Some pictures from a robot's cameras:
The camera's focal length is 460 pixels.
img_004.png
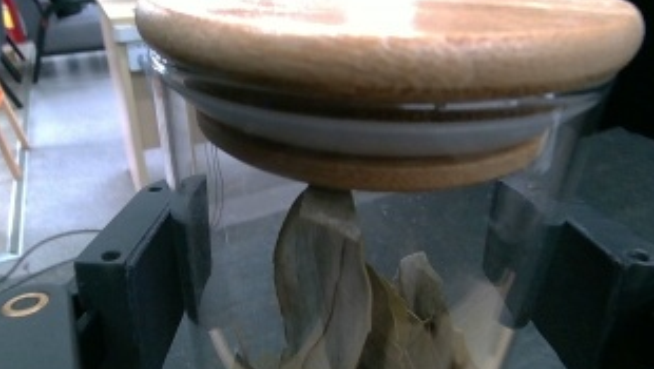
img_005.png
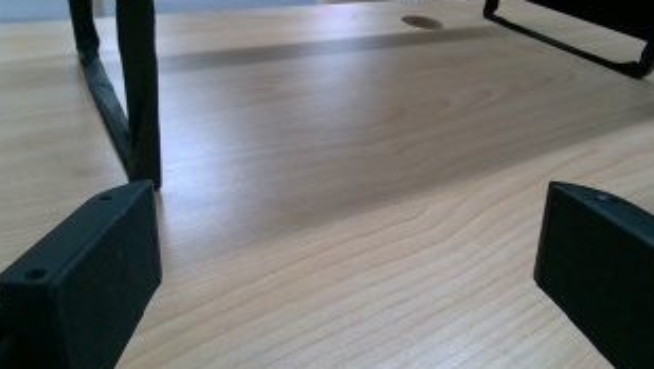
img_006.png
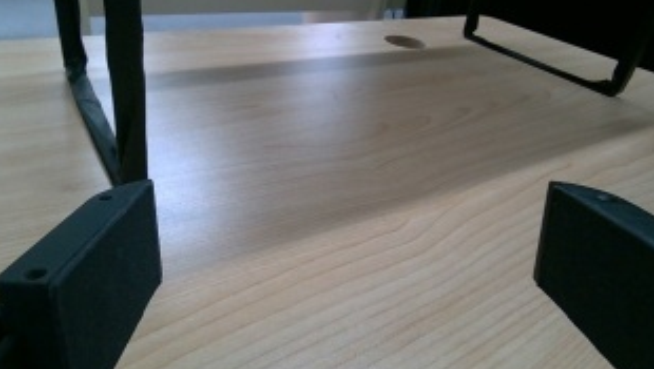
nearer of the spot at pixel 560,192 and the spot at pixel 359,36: The spot at pixel 560,192
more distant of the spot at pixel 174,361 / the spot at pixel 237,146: The spot at pixel 237,146
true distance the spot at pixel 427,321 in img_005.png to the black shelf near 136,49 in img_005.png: 0.16 metres
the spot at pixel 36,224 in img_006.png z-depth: 0.22 metres
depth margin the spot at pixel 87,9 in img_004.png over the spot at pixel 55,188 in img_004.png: 1.28 metres
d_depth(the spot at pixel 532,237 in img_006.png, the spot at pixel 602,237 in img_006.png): 0.18 metres
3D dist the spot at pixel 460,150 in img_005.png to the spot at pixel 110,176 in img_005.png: 0.22 metres
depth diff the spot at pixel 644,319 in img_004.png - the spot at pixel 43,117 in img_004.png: -2.40 metres
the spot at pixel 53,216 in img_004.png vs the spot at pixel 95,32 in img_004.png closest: The spot at pixel 53,216 in img_004.png
